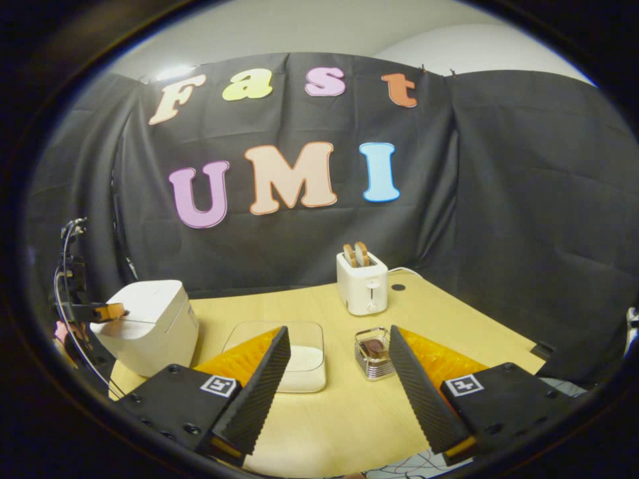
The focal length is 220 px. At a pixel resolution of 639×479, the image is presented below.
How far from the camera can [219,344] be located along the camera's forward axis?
127 millimetres

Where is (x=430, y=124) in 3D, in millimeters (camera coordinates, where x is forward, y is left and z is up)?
(228, -150, 188)

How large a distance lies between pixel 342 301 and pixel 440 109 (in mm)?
331

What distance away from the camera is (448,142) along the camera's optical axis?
0.234m

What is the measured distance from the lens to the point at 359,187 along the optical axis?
22.9 centimetres

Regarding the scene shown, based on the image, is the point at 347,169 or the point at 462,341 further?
the point at 347,169

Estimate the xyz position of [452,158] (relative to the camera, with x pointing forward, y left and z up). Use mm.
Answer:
(237, -183, 134)

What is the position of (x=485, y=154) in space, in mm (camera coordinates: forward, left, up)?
(197, -215, 133)

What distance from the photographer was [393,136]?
227 mm

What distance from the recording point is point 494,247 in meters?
0.206

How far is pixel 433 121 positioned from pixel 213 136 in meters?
0.288

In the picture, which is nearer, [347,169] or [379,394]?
[379,394]

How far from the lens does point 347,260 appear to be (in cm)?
17.2

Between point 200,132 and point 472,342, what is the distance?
0.342 meters

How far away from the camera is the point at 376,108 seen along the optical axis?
21.9 cm

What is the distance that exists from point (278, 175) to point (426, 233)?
0.194m

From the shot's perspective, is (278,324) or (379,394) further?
(278,324)

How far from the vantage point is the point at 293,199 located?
220 millimetres

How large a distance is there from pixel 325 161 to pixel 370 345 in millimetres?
202

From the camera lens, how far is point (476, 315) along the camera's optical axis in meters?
0.134

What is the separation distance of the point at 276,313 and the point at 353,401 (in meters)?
0.107

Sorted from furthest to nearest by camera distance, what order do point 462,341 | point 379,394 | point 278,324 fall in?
point 278,324 → point 462,341 → point 379,394

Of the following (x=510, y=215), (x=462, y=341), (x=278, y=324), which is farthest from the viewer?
(x=510, y=215)
